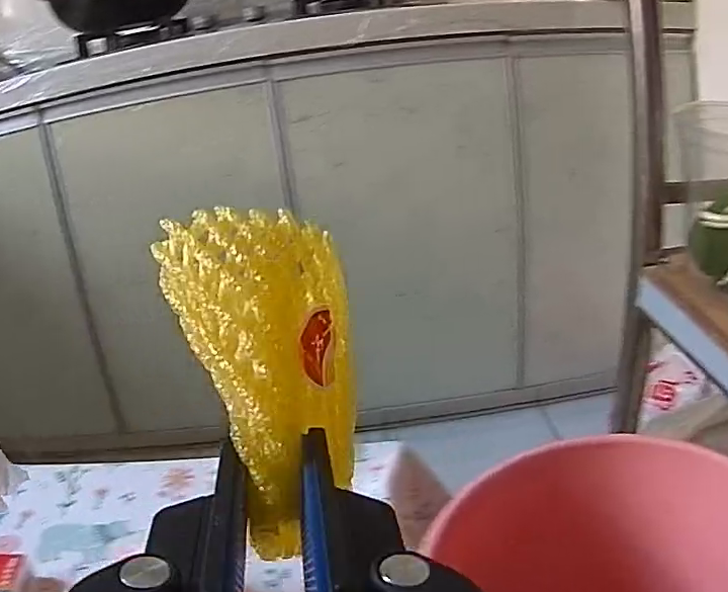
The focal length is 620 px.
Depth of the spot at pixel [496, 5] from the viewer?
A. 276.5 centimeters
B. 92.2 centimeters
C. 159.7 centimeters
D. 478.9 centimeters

B

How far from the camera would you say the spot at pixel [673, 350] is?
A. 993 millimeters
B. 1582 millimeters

A

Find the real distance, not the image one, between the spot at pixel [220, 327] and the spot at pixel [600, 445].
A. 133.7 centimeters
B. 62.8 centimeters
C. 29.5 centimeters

C

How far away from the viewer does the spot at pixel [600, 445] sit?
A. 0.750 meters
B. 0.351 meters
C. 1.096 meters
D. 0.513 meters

B

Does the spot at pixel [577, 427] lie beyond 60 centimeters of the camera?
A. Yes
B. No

A

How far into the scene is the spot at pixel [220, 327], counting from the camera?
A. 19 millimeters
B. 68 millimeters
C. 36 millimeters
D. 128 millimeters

D

